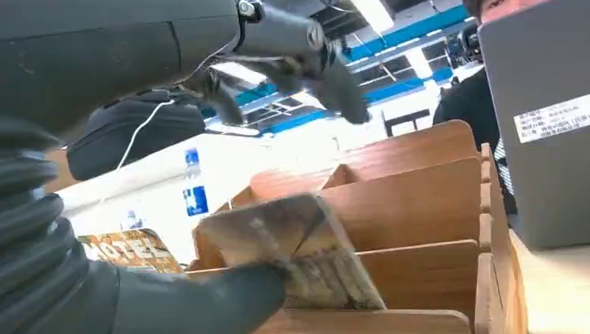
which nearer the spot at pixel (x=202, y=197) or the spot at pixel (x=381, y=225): The spot at pixel (x=381, y=225).
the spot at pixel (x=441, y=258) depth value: 12.6 centimeters.
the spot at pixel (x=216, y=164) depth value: 57.1 centimeters.
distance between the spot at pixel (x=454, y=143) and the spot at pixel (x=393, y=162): 4.2 centimeters.
